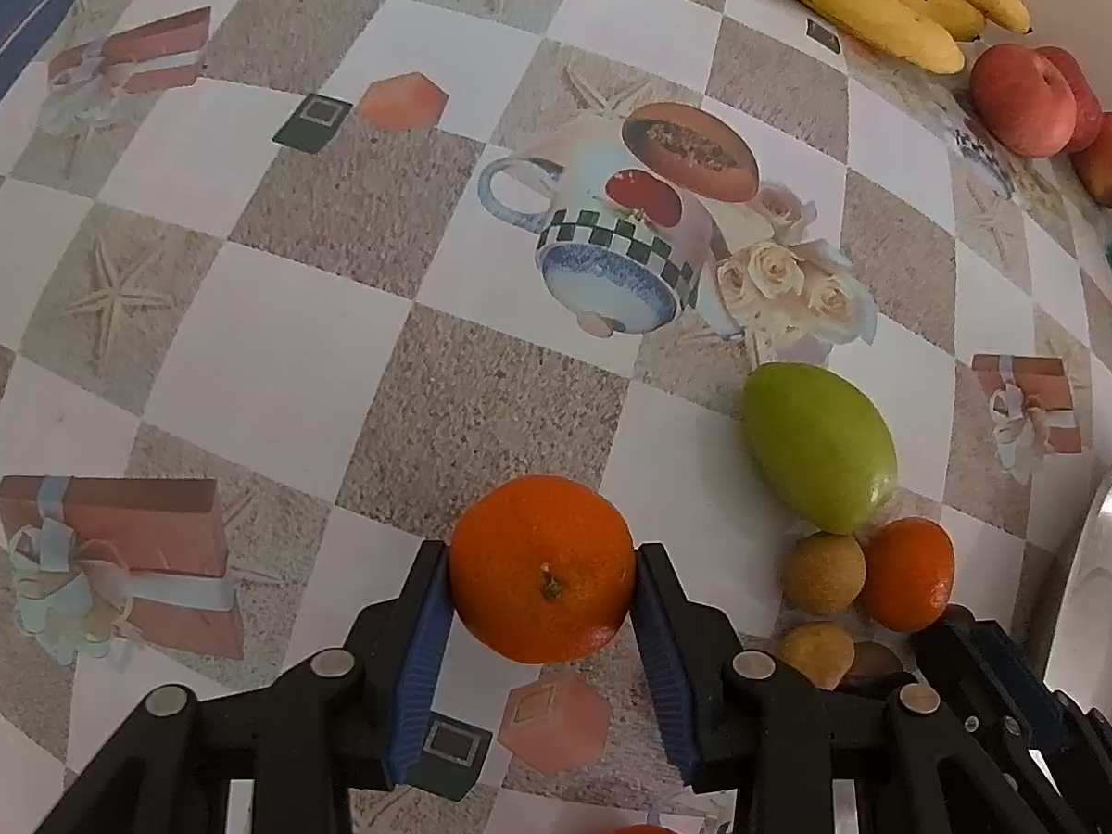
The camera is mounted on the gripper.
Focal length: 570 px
- Going left to right through the image, is the green fruit @ x=821, y=441 the first of the orange @ x=543, y=549 and the green fruit @ x=821, y=441 you would count?
A. yes B. no
- B. no
- If the green fruit @ x=821, y=441 slid into the orange @ x=543, y=549, which way would the orange @ x=543, y=549 get knocked from the camera's view, left or right?
A. left B. right
- A. left
